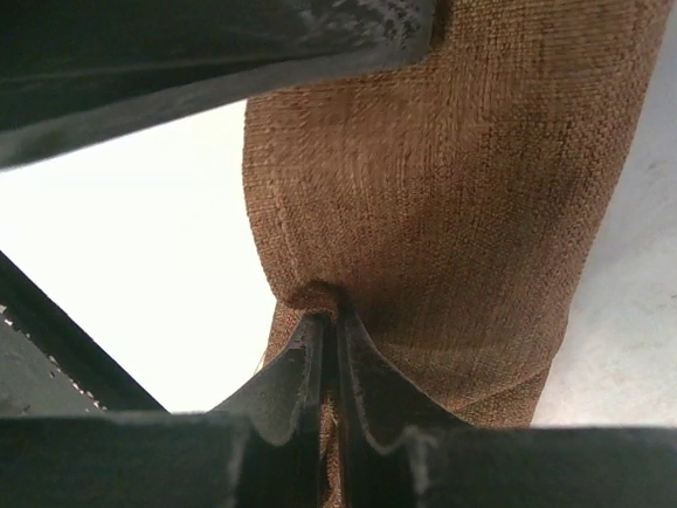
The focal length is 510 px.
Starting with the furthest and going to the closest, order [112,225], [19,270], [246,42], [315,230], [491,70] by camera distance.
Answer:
[19,270] > [112,225] > [315,230] > [491,70] > [246,42]

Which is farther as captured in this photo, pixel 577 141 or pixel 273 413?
pixel 577 141

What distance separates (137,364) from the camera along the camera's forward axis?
0.643 ft

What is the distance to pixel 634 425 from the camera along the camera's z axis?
142 mm

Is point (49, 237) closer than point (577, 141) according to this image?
No

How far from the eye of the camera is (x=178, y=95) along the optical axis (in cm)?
6.1

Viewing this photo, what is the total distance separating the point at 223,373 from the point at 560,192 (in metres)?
0.131

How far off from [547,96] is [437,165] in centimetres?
2.5

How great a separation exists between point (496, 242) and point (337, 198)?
0.038 metres

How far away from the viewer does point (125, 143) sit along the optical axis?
0.155 m

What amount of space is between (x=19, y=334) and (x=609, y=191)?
0.222 meters

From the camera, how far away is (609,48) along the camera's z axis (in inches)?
3.65

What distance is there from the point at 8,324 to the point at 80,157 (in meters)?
0.093

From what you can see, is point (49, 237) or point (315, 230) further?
point (49, 237)

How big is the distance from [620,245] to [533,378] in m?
0.042

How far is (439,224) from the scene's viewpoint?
0.117 metres

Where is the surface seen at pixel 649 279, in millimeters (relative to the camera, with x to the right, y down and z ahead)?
(77, 6, 124)

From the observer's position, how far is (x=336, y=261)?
0.422ft

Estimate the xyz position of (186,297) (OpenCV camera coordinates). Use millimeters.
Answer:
(-53, 15, 174)

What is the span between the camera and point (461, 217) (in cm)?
11.5

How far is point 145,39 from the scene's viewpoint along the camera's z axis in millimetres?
60

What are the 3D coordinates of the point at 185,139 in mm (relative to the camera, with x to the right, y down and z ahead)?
(-45, -33, 148)

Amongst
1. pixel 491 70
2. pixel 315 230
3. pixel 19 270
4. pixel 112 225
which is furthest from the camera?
pixel 19 270
